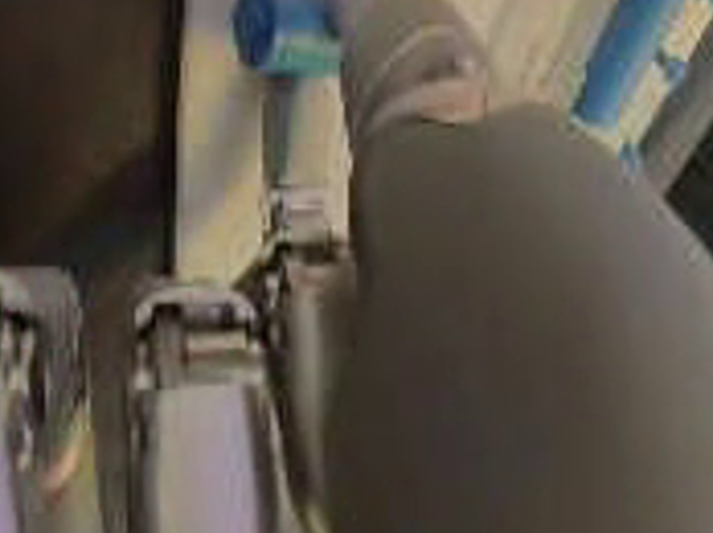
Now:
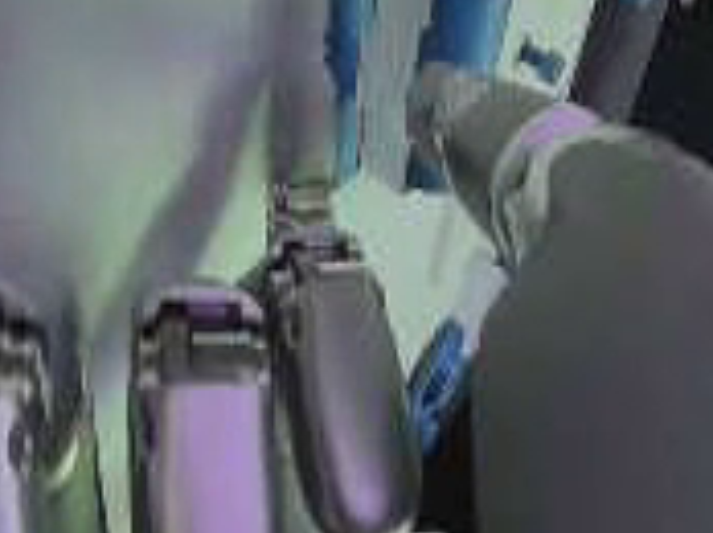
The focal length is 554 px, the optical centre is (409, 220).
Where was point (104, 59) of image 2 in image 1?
out of view
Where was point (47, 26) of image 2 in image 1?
out of view
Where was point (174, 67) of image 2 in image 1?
out of view
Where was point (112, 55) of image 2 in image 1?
out of view
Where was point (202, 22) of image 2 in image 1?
out of view
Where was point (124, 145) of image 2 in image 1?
out of view
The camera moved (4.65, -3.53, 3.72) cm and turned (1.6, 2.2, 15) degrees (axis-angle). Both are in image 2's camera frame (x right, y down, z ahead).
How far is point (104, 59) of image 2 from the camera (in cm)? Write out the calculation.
Same point in image 1: out of view, so can't triangulate
Depth ≈ 9.3 cm
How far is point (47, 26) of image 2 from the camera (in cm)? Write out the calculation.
Same point in image 1: out of view, so can't triangulate
Depth ≈ 8.1 cm
